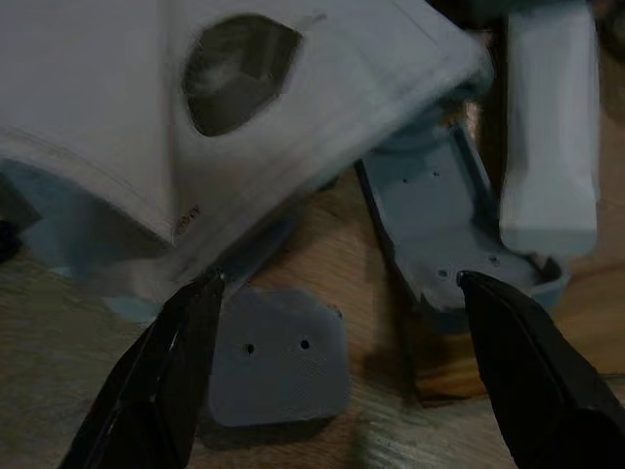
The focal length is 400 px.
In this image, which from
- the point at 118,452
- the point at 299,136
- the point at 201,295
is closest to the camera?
the point at 118,452

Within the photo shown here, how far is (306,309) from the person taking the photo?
0.456 ft

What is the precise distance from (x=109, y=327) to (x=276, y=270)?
2.59 inches

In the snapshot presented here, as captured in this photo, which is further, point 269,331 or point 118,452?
point 269,331

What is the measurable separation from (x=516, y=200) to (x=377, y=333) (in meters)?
0.074

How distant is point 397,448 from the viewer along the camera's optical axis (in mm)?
145

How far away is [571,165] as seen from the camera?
146 millimetres

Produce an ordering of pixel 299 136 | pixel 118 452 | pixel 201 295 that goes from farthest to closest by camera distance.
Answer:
1. pixel 299 136
2. pixel 201 295
3. pixel 118 452

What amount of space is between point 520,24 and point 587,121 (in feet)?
0.180

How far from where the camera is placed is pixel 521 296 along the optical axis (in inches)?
3.43

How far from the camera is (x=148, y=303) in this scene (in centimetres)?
13.2

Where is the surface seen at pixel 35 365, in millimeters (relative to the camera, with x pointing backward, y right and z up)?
(-145, -100, -50)

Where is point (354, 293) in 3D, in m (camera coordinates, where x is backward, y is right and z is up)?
(-0.163, 0.017, -0.026)

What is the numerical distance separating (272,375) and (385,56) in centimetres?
11.0

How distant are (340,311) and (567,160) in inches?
4.02

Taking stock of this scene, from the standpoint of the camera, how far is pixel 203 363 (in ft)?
0.298

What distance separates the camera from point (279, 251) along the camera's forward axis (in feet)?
0.536

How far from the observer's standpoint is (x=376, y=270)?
6.52 inches

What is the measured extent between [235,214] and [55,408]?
0.098 meters

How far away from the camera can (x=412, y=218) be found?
6.73 inches

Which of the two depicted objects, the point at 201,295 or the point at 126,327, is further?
the point at 126,327

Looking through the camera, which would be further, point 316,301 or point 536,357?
point 316,301

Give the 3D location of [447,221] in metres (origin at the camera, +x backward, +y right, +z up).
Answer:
(-0.169, 0.058, 0.003)
